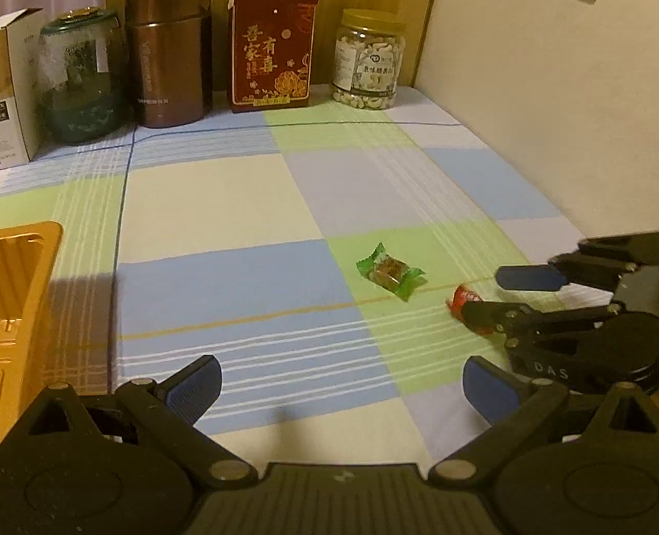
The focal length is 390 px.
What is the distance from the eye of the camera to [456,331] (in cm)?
26.1

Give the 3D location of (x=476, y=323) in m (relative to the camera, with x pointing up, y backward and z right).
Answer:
(-0.039, -0.251, 0.101)

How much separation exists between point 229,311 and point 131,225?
136mm

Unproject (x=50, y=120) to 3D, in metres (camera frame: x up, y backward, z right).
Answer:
(0.184, -0.365, -0.353)

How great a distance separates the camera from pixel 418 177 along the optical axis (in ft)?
1.327

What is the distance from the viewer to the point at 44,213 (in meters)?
0.304

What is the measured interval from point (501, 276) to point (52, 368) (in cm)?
32.4

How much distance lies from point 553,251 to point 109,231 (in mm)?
420

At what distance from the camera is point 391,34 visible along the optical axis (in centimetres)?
45.4

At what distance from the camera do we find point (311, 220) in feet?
1.089

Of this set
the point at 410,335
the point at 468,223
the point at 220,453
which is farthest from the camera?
the point at 468,223

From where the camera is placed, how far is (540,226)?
369 millimetres

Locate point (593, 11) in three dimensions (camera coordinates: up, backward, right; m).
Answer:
(0.280, -0.274, 0.285)

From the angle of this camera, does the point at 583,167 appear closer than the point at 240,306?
No

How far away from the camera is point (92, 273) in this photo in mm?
263

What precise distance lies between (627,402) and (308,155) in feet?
1.268

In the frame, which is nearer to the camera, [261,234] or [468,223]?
[261,234]

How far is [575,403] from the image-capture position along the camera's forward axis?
0.080 m

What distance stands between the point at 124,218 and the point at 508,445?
340mm

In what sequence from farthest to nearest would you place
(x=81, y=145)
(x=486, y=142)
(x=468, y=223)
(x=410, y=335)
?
1. (x=486, y=142)
2. (x=81, y=145)
3. (x=468, y=223)
4. (x=410, y=335)

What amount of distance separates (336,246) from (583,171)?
0.300 metres

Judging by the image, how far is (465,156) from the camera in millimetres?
456
